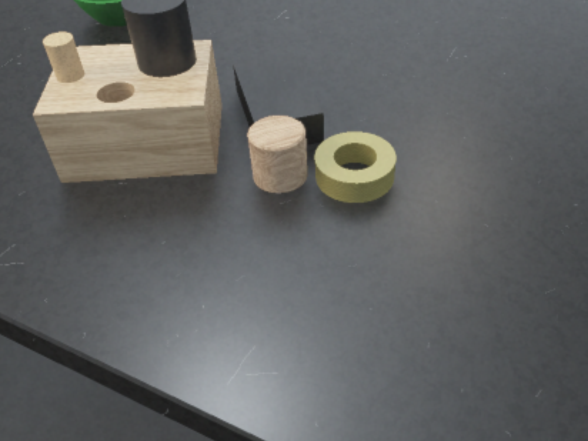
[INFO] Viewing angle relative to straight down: 45 degrees
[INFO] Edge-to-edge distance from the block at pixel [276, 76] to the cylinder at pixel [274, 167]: 1.0 cm
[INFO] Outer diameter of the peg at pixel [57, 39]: 2.0 cm
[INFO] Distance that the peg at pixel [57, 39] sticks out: 3.0 cm
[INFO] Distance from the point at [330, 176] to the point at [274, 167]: 4.0 cm
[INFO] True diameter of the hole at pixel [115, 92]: 2.7 cm
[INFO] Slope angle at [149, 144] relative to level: 90 degrees
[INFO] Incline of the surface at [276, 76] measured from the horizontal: 0 degrees
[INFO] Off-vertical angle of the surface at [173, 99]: 89 degrees
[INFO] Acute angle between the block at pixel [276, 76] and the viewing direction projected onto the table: 11 degrees
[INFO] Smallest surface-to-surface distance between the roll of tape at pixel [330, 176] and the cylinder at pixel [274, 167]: 0.6 cm
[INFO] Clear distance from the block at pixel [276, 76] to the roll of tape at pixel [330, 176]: 1.9 cm
